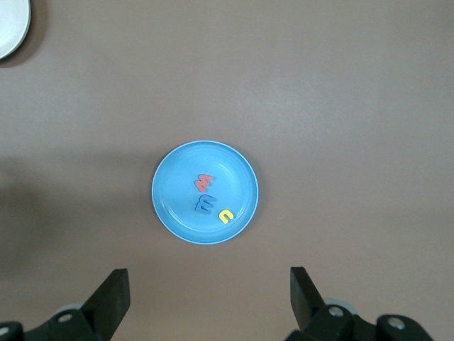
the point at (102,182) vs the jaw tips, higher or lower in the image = higher
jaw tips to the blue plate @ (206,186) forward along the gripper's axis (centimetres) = 36.3
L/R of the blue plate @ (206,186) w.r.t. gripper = left
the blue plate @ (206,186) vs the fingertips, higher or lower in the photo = higher
